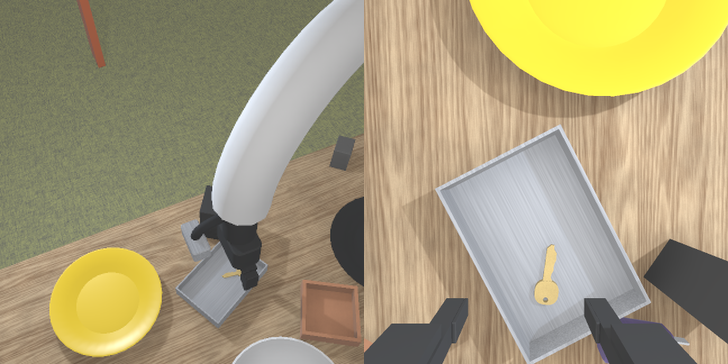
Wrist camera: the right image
The key is positioned to the gripper's right.
Along the gripper's pointing direction, the key lies ahead of the fingertips by 0.06 m.
